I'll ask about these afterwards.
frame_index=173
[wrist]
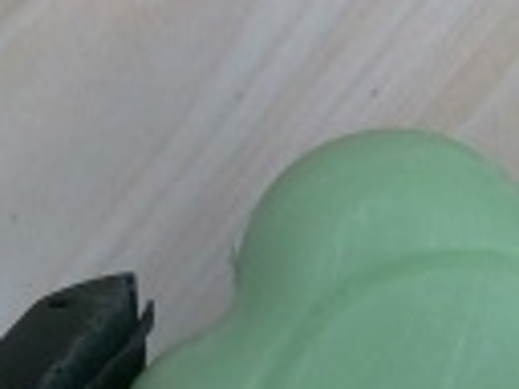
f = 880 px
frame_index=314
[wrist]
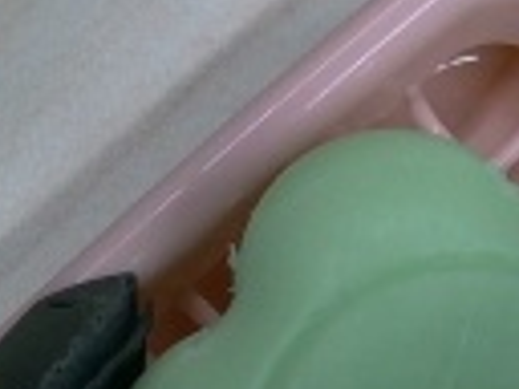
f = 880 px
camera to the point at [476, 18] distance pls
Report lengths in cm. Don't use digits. eleven centimetres
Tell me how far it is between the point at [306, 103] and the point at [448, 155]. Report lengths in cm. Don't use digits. three centimetres
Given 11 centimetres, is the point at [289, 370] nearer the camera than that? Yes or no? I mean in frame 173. yes
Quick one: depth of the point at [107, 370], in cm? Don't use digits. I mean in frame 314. eight centimetres
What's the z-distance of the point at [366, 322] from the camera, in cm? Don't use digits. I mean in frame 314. seven centimetres
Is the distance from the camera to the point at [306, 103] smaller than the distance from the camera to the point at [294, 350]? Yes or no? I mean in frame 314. no
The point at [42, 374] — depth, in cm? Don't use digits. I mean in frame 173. eight centimetres
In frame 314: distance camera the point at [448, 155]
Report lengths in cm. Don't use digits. eight centimetres
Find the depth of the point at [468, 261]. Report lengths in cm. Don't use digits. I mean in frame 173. seven centimetres
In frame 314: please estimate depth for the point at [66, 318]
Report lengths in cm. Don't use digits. nine centimetres
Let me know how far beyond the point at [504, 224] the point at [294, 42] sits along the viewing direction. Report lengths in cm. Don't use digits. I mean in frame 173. nine centimetres
